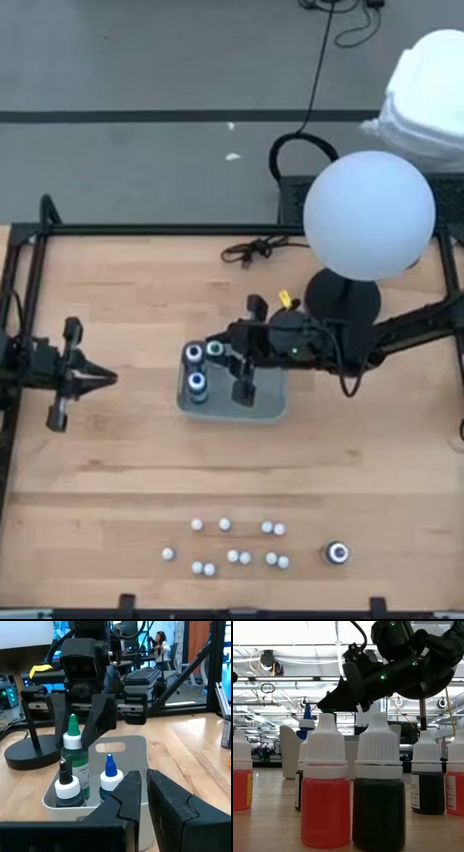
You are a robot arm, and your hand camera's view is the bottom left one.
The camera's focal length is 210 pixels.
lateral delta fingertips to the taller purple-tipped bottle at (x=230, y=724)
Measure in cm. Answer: Right by 23.0 cm
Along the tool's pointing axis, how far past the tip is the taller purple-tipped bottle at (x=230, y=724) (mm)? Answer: Approximately 351 mm
